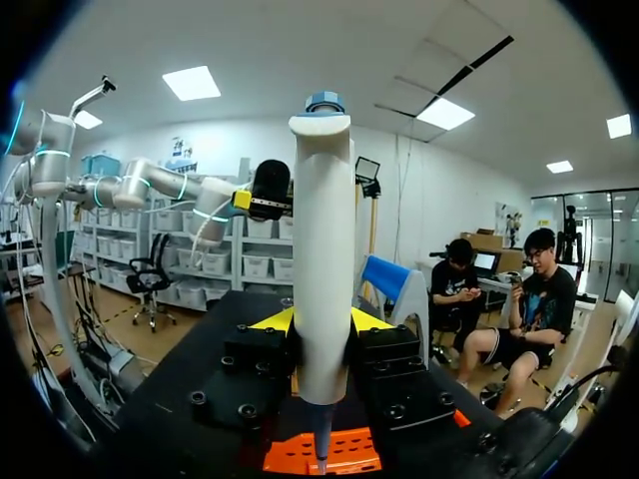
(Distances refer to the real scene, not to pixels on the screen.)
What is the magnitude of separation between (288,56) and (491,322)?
389.6cm

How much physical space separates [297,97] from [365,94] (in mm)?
811

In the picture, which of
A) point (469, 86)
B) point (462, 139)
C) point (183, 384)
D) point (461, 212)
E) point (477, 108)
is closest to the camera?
point (183, 384)

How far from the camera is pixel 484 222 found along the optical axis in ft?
10.303

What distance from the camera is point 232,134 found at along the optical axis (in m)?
2.512

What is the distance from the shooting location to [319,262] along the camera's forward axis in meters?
0.077

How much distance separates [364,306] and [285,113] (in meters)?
2.634

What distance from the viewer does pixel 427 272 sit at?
9.055 ft

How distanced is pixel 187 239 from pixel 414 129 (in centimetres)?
350.0

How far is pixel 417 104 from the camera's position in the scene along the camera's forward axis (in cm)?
199.3

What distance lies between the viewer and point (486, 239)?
2760 millimetres

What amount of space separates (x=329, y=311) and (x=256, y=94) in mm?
2692

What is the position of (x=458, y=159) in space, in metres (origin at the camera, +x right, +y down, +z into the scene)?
(2.433, -1.322, 3.061)

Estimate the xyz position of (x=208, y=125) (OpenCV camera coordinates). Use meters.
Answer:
(-1.682, -1.567, 2.451)

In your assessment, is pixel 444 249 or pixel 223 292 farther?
pixel 444 249

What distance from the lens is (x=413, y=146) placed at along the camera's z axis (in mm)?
2920

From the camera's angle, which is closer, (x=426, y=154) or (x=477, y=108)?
(x=477, y=108)

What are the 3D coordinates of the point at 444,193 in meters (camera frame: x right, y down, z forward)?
(1.981, -0.646, 2.998)

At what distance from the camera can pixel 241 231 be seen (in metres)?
2.068

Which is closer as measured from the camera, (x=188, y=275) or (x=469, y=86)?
(x=469, y=86)

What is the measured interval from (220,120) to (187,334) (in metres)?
2.992

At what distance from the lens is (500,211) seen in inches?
126.98

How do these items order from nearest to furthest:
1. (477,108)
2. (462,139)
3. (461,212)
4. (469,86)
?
(469,86), (477,108), (462,139), (461,212)
